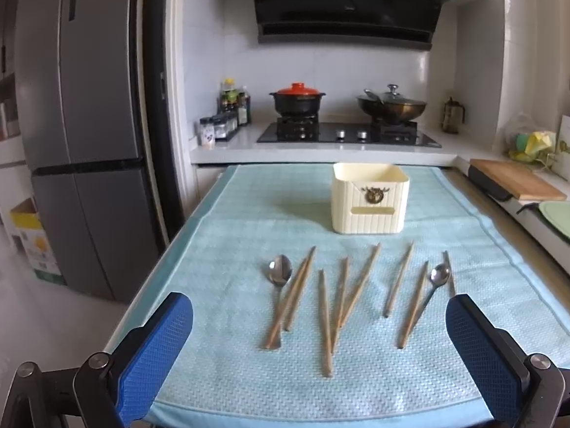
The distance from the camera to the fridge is 83.4 cm.
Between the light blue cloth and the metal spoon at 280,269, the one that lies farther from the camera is the metal spoon.
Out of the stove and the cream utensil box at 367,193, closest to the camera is the cream utensil box.
